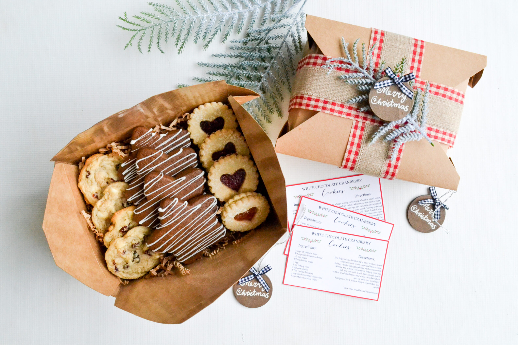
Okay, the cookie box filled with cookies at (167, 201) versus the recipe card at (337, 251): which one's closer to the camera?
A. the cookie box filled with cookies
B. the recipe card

A

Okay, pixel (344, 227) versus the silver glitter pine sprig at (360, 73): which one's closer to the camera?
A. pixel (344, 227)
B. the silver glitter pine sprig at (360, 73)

B

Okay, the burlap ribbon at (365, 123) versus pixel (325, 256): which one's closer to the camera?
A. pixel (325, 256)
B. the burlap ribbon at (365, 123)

B

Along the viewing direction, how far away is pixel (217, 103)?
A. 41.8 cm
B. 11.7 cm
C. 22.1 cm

A

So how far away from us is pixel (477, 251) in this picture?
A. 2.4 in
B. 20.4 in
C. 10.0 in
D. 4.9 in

B

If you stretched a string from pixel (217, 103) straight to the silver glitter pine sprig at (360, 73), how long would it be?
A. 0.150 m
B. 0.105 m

A

